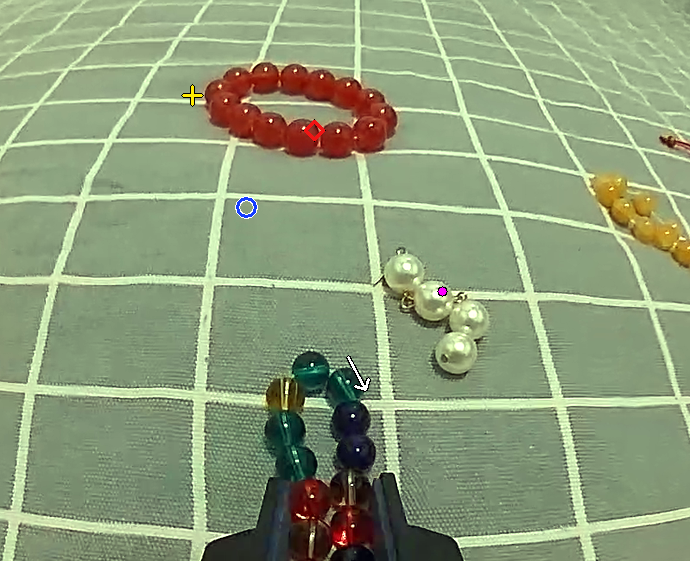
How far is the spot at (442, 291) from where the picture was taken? Approx. 15.2 centimetres.
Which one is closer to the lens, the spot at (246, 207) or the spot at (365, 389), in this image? The spot at (365, 389).
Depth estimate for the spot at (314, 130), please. Approx. 20.1 centimetres.
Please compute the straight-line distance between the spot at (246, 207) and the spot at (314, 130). Approx. 4.7 centimetres.
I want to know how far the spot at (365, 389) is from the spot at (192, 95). Approx. 16.2 centimetres.
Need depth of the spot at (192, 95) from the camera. Approx. 22.5 centimetres.
